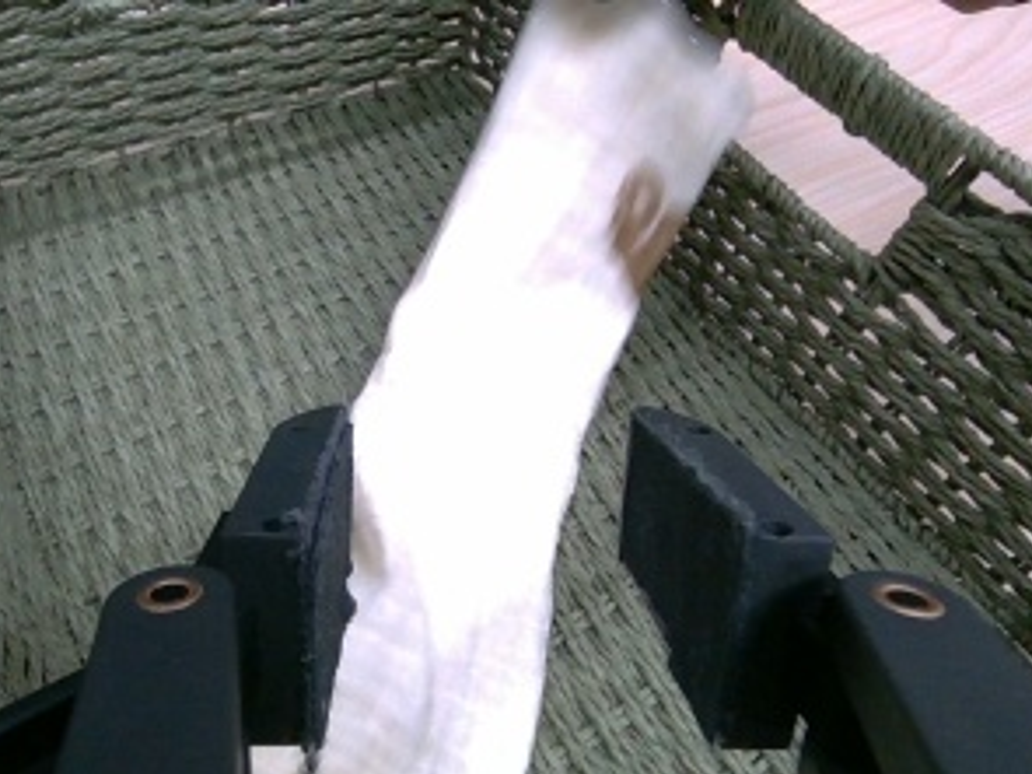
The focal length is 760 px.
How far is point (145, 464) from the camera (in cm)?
25.6
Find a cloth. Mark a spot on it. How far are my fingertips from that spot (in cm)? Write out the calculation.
Where the fingertips would meet: pixel (488, 471), depth ≈ 11.4 cm
Cloth: pixel (620, 106), depth ≈ 23.6 cm
Ahead = object depth − fingertip depth = 23.6 − 11.4 = 12.2 cm
Right of the fingertips ≈ 5.2 cm
Down from the fingertips ≈ -10.5 cm
Distance = √(ahead² + right² + down²) = √(12.2² + 5.2² + (-10.5)²) = 16.9 cm
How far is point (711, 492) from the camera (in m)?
0.08
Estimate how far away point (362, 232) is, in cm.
32.0
